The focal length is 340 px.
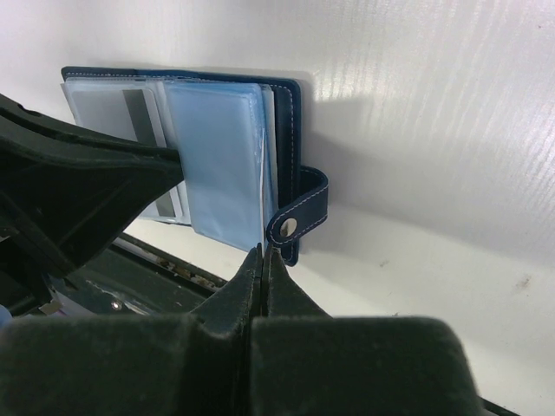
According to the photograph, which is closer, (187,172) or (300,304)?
(300,304)

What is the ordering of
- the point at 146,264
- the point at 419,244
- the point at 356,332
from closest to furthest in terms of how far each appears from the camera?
1. the point at 356,332
2. the point at 419,244
3. the point at 146,264

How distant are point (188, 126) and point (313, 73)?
71 millimetres

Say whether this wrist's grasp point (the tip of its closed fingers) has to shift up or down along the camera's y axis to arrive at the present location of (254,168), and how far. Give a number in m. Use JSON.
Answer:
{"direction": "up", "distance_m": 0.040}

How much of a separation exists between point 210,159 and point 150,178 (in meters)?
0.034

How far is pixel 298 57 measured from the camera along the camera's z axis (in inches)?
5.90

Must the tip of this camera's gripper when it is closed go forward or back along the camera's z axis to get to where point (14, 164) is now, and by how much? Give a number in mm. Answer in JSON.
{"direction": "back", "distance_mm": 19}

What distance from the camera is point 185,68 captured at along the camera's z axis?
18.0cm

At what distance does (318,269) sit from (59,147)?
0.480 feet

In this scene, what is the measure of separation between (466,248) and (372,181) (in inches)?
2.10

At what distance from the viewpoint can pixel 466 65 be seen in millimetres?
123

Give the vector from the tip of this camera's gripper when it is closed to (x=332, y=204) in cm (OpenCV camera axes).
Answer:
(3.4, -2.2, 3.0)

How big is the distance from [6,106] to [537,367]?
0.888 feet

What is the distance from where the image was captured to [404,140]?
147 millimetres

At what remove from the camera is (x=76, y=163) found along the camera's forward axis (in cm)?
14.0

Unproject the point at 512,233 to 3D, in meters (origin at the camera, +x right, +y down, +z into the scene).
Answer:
(0.100, 0.010, 0.144)

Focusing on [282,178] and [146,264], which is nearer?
[282,178]

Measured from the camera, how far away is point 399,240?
171mm

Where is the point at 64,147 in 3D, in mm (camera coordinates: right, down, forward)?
(-90, -26, 141)

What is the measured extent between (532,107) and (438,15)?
0.047 m

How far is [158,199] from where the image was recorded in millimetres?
221

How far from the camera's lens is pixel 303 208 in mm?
159

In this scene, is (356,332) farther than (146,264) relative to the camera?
No

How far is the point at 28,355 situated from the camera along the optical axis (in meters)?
0.032

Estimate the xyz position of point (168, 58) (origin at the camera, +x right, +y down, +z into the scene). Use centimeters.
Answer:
(-6.0, -8.1, 18.1)

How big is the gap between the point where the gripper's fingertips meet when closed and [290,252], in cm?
5.4

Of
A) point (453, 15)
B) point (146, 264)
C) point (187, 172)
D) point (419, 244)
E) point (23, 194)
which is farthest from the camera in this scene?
point (146, 264)
